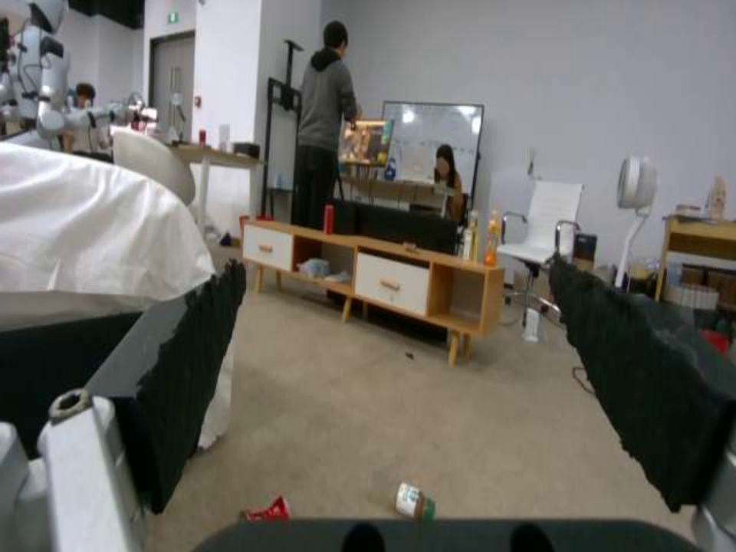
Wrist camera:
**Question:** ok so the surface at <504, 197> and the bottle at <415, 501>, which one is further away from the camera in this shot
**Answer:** The surface at <504, 197>.

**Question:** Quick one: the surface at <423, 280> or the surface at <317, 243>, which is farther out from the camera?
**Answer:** The surface at <317, 243>.

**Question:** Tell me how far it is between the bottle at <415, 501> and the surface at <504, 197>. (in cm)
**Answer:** Around 405cm.

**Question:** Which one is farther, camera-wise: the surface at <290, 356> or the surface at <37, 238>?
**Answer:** The surface at <290, 356>.

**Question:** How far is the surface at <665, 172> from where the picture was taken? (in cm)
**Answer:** Around 362cm.

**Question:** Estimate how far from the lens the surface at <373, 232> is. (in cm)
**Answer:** Around 228cm.

